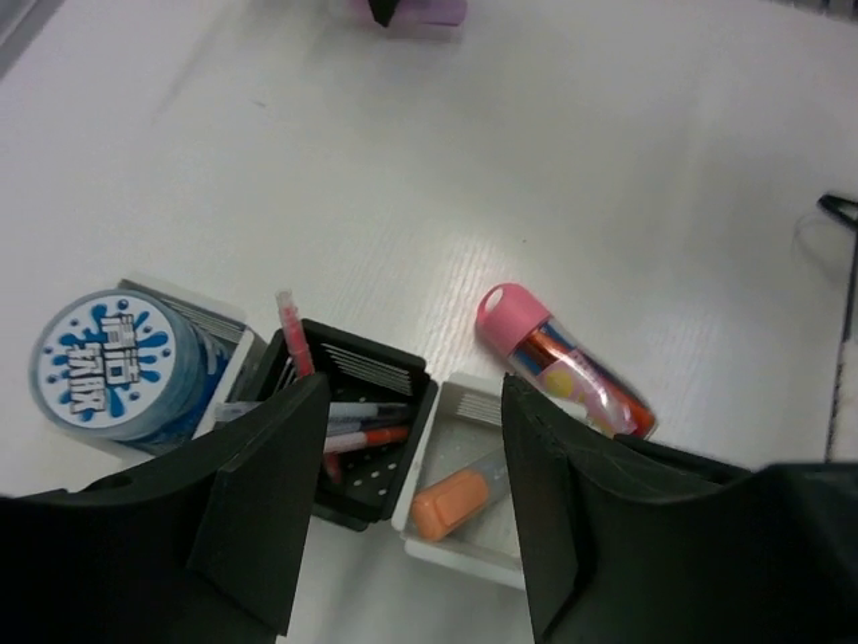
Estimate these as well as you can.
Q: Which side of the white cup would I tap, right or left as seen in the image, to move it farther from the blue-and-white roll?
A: left
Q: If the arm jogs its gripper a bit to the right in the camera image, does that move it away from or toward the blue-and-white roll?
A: away from
